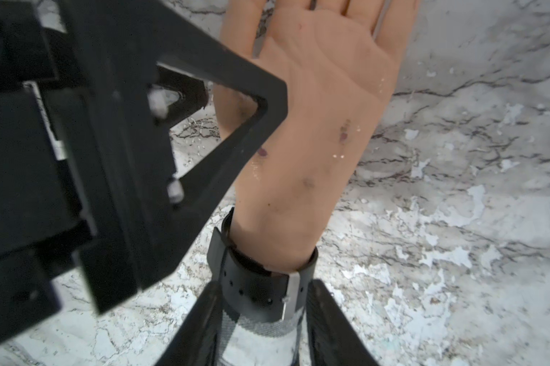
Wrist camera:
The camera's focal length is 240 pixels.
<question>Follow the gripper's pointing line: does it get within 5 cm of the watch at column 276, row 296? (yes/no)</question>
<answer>Yes</answer>
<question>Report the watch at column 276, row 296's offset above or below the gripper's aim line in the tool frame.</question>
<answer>Down: 2.1 cm</answer>
